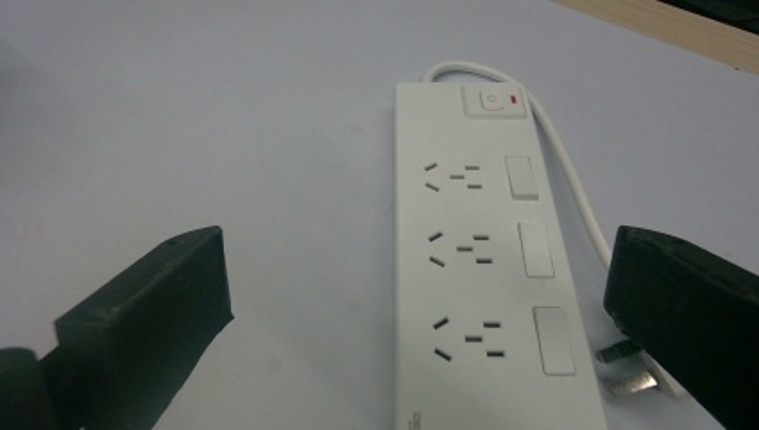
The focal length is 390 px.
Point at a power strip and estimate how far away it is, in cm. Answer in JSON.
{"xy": [494, 364], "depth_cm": 16.7}
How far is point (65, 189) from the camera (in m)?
0.24
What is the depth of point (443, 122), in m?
0.24
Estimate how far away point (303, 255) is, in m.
0.22
